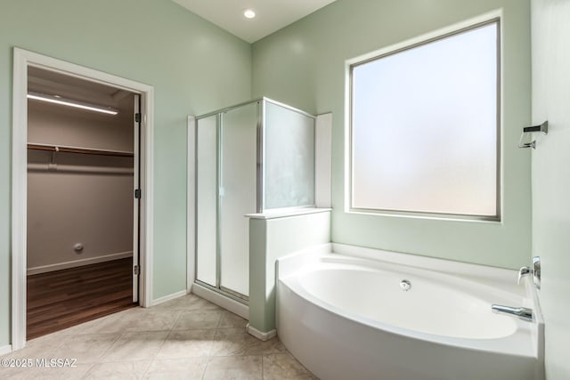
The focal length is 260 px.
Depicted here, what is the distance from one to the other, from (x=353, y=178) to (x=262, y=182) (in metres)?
0.96

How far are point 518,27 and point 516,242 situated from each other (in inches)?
55.5

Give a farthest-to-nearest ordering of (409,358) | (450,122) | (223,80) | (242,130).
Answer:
(223,80) > (242,130) > (450,122) > (409,358)

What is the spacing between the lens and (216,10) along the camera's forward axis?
2.84 meters

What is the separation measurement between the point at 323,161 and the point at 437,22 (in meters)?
1.44

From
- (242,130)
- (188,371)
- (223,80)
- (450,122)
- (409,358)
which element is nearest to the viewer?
(409,358)

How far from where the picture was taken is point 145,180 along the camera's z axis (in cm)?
254

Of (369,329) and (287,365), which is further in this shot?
(287,365)

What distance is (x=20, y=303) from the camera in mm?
1848

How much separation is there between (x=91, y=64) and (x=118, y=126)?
250 centimetres

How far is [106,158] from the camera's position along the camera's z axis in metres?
4.20

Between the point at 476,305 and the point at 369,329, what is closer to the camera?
the point at 369,329

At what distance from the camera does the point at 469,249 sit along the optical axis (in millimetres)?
1912

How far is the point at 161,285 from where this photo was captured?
266cm

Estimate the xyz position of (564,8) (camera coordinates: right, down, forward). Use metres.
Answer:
(0.73, -0.48, 0.69)

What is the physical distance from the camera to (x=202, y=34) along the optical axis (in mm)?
2986

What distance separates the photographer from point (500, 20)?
181 centimetres

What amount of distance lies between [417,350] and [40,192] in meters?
4.62

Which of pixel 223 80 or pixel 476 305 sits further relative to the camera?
pixel 223 80

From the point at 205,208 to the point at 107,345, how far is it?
1.38 meters

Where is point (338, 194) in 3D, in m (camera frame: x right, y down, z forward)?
(0.53, 0.04, 2.61)

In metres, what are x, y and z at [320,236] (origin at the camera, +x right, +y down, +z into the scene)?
(0.34, 0.44, 2.52)

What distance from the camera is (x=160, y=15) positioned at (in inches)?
104
